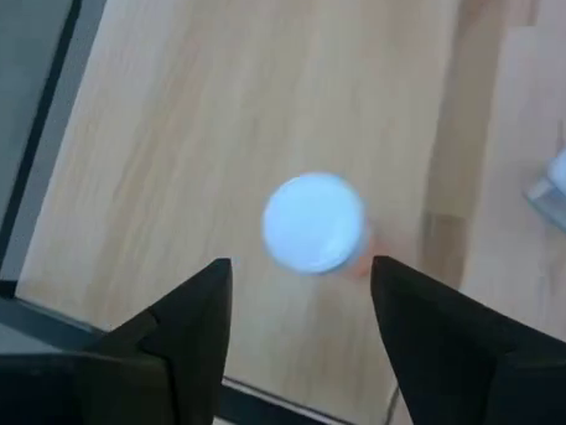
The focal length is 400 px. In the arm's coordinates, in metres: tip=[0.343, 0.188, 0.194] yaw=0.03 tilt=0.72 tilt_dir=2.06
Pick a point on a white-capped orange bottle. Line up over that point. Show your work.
White-capped orange bottle: pixel (312, 222)
Where the gripper would land: (301, 276)
Offset right in the image ≈ 0.006 m
Offset up in the image ≈ 0.013 m
Image right, in the arm's axes = (cos(yaw), sin(yaw)) = (cos(0.03), sin(0.03)) = (1.000, 0.030)
Image up, in the arm's axes = (-sin(yaw), cos(yaw)) = (-0.030, 1.000)
Move = offset right * image right + offset up * image up = 0.006 * (1.000, 0.030) + 0.013 * (-0.030, 1.000) = (0.006, 0.013) m
Target = tip + move = (0.343, 0.188) + (0.006, 0.013) = (0.349, 0.201) m
Length of the move = sqrt(0.006^2 + 0.013^2) = 0.014 m
Already lined up (within 0.02 m)? 0.014 < 0.02, so yes
